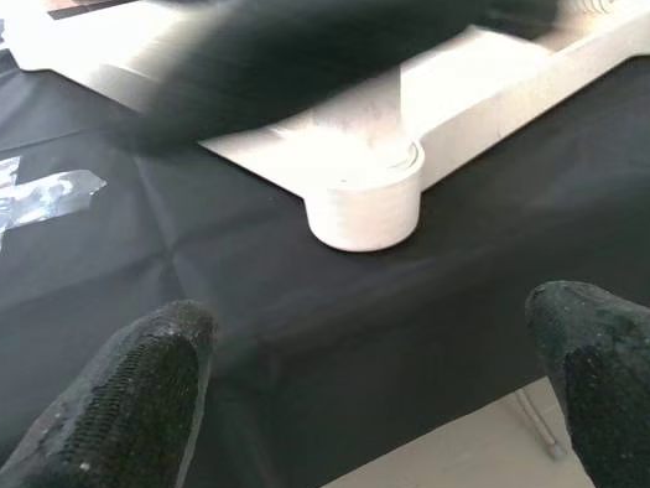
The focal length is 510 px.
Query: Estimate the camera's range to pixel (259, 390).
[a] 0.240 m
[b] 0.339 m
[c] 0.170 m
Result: a
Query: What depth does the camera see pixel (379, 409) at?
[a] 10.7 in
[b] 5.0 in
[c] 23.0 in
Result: a
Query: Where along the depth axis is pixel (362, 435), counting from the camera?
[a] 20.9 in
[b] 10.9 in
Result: b
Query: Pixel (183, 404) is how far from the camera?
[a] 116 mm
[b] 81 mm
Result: b
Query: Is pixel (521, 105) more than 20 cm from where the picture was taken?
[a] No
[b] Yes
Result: b
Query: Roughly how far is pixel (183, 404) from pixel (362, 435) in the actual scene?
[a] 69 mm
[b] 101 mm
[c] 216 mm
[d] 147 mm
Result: c
